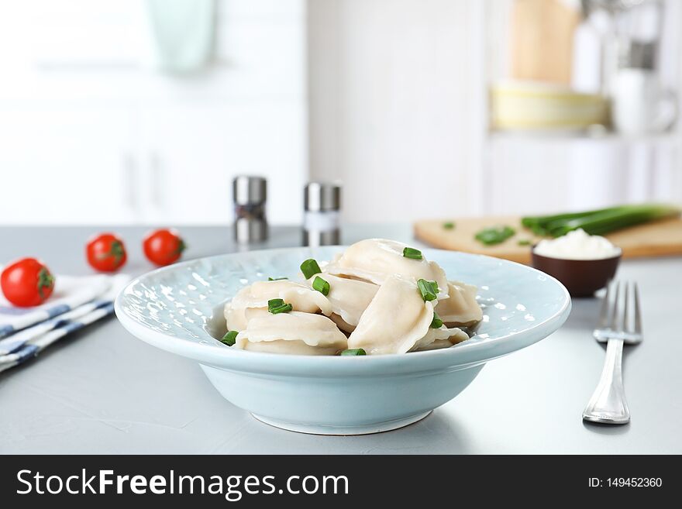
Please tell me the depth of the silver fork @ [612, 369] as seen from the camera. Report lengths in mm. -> 689
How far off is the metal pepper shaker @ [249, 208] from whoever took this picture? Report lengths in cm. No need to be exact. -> 117
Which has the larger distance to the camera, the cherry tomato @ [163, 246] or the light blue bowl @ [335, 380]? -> cherry tomato
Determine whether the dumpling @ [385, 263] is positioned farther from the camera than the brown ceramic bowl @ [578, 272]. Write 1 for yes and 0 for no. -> 0
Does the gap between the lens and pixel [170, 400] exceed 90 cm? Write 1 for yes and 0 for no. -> 0
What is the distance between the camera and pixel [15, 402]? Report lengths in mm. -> 679
